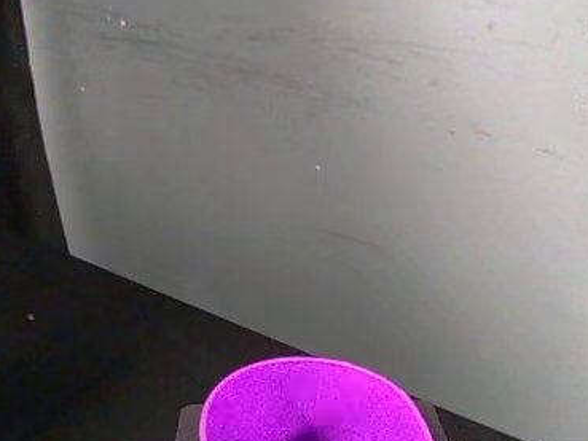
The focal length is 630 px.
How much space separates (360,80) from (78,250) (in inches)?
25.16

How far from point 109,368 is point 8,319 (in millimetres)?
118

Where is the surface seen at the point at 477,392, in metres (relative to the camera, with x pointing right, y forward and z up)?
(0.240, 0.845, -0.226)

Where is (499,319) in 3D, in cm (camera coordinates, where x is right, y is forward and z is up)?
(25.0, 78.3, -12.0)

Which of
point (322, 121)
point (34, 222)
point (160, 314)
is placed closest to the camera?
point (160, 314)

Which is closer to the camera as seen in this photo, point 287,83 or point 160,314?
point 160,314

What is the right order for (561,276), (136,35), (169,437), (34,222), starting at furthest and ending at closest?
1. (34,222)
2. (136,35)
3. (561,276)
4. (169,437)

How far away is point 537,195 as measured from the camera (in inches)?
27.58

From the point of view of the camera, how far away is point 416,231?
2.579ft

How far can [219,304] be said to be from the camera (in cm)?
100.2

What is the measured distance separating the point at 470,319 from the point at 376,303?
0.124 metres

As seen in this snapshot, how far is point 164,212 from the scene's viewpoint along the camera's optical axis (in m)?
0.974

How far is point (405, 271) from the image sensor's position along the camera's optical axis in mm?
817

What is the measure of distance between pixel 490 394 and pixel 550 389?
0.252 ft

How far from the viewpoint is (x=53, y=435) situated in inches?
18.02

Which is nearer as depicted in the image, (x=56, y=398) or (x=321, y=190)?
(x=56, y=398)

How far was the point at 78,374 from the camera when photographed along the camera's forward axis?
1.664ft

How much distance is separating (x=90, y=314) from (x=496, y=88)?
0.474 meters

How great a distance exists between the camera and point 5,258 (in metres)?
0.634

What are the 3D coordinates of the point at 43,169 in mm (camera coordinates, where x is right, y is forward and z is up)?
(-381, 934, 78)

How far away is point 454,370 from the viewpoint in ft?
2.779

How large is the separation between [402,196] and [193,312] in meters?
0.318
